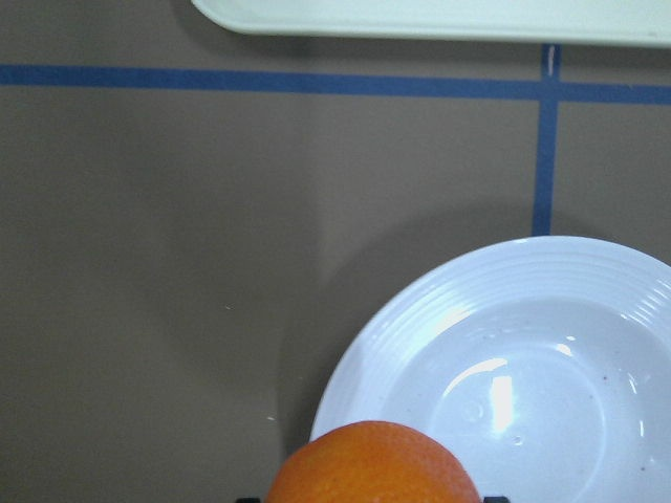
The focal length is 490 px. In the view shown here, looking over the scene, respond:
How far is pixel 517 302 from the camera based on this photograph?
239 mm

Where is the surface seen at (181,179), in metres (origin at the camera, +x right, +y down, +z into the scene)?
(-0.079, -0.039, 0.252)

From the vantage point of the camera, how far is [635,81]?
263mm

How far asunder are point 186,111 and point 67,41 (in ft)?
0.220

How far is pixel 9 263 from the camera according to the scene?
0.248m

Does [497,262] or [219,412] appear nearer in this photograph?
[497,262]

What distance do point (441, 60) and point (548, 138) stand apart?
7.2 centimetres

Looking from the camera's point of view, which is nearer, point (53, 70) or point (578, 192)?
point (53, 70)

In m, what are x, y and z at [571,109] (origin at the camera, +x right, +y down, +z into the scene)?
(0.127, -0.078, 0.263)

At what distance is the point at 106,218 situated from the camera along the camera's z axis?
0.821 ft

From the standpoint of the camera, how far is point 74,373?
0.255 metres

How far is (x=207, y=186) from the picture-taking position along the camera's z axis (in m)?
0.253

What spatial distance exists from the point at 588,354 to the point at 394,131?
0.503ft

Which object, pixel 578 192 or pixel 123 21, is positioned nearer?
pixel 123 21

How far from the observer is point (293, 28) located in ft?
0.806

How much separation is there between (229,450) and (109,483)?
6.6cm

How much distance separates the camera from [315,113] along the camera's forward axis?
0.832 feet

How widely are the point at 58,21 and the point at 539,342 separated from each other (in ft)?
0.957

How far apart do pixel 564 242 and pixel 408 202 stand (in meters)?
0.079

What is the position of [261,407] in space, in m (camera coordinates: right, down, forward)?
(-0.040, 0.082, 0.263)

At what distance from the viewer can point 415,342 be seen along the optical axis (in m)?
0.238
